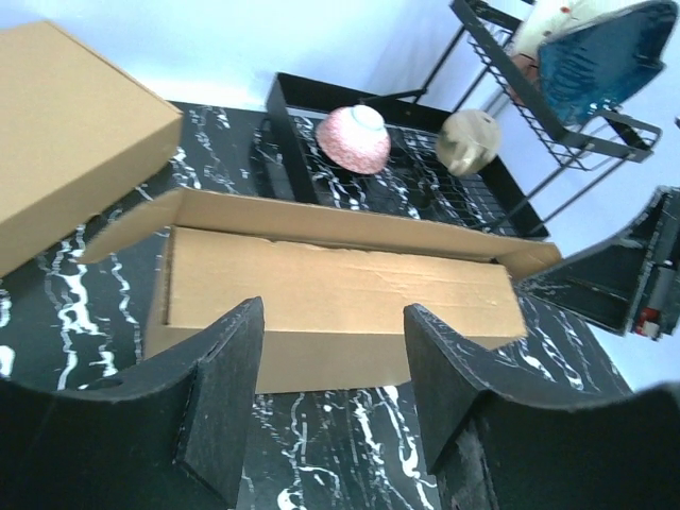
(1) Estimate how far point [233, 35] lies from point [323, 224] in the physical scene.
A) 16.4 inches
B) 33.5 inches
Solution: A
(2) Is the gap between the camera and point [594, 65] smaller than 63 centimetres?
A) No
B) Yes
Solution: B
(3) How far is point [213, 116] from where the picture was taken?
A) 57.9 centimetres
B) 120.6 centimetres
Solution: A
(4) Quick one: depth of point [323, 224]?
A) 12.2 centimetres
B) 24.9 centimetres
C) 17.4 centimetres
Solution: B
